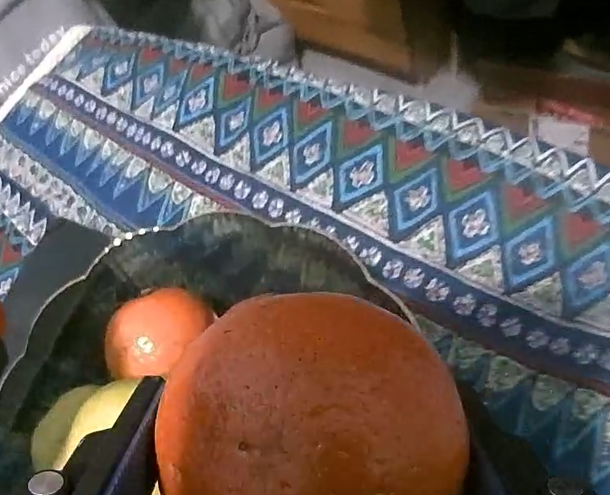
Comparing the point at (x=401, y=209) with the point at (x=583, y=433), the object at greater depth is the point at (x=401, y=209).
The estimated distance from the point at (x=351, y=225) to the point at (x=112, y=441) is 21 centimeters.
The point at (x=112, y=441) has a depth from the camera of 9 centimeters.
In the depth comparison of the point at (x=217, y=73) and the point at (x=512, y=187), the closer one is the point at (x=512, y=187).
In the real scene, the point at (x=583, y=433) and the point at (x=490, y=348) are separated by 6 centimeters, point to point.
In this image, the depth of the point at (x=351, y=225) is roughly 28 centimeters.
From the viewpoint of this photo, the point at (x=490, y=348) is 23 centimeters away.
